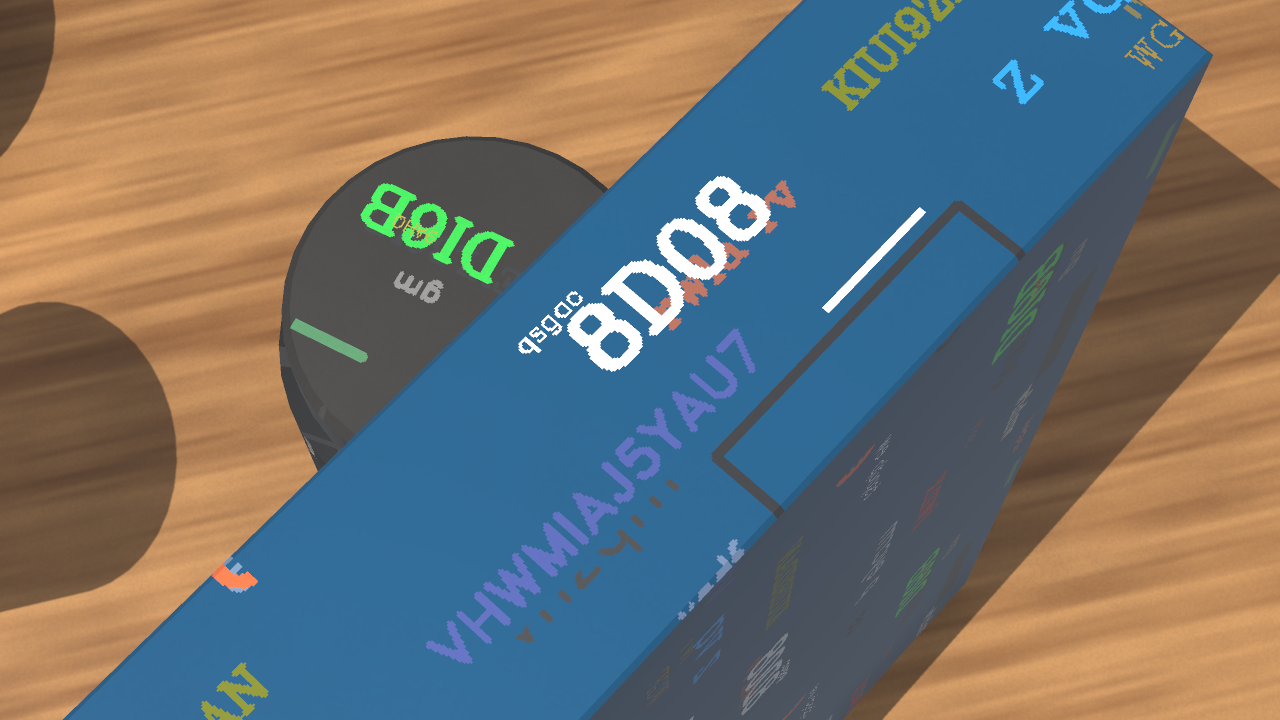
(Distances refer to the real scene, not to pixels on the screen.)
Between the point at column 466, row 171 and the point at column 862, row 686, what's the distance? approx 6.3 inches
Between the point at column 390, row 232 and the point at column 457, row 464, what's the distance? approx 7.2 inches
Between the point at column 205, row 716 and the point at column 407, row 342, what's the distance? approx 7.3 inches
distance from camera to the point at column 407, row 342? Estimated at 18.0 inches.
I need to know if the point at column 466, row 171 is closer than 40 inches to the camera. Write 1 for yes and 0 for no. 1
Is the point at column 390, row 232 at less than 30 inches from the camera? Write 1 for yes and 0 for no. 1
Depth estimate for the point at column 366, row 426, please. 11.5 inches from the camera.
